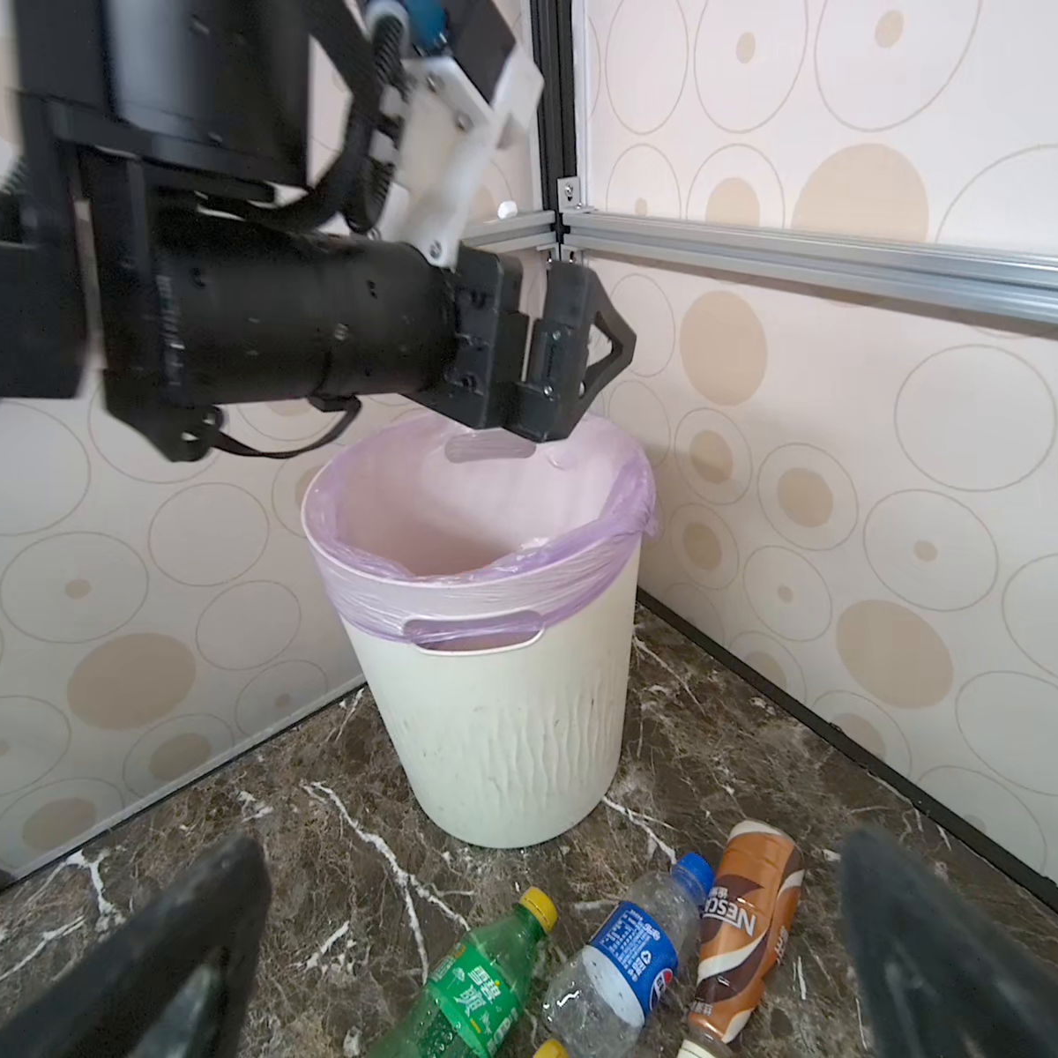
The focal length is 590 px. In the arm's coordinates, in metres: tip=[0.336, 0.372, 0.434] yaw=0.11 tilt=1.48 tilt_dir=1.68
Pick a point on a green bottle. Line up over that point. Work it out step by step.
Green bottle: pixel (468, 1004)
Spot straight below the gripper: below the picture
Gap right in the picture ~ -0.071 m
Gap up in the picture ~ 0.122 m
Picture right, in the arm's axes = (cos(yaw), sin(yaw)) = (cos(0.11), sin(0.11)) = (0.994, 0.110)
Picture up, in the arm's axes = (-sin(yaw), cos(yaw)) = (-0.110, 0.994)
Move = gap right * picture right + gap up * picture up = -0.071 * (0.994, 0.110) + 0.122 * (-0.110, 0.994) = (-0.084, 0.113) m
Goal = tip + move = (0.336, 0.372) + (-0.084, 0.113) = (0.252, 0.485) m
Distance to move = sqrt((-0.084)**2 + 0.113**2) = 0.141 m
Lined up already (within 0.02 m)? 0.141 >= 0.02, so no
